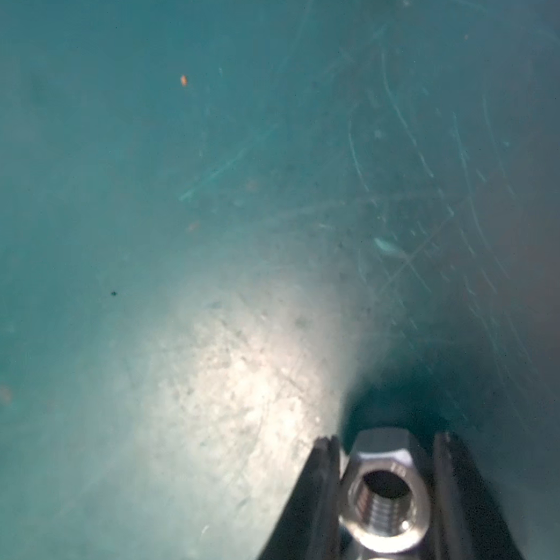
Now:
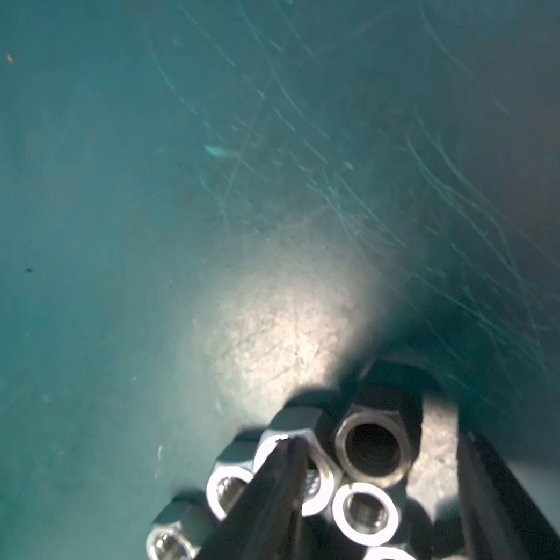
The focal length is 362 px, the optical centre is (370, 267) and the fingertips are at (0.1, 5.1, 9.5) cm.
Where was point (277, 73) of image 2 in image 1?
[473, 199]
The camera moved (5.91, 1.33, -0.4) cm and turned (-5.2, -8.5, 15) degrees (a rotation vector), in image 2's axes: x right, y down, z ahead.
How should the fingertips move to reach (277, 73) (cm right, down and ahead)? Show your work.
Same point in image 1: (473, 199)
Lens distortion: small
Corrected for the turn = (473, 199) rotated by (5.2, 8.5, -15) degrees = (509, 126)
Shift in x = 509 - 277 = 232 px
Pixels from centre = 509 - 370 = 139 px
Depth = (focal length · move right - pixels from centre · move ahead) / shift = (362 · 5.91 - 139 · (-0.4)) / 232 = (2139.42 - (-55.6)) / 232 = 2195.02 / 232 = 9.5 cm
Right of the camera ≈ -2.4 cm
Down from the camera ≈ -4.7 cm
From the fingertips = (right, down, depth) - fingertips = (-2.4, -4.7, 9.5) - (0.1, 5.1, 9.5) = (-2.5, -9.8, 0.0) cm
Would closing now pinch that exact spot? no
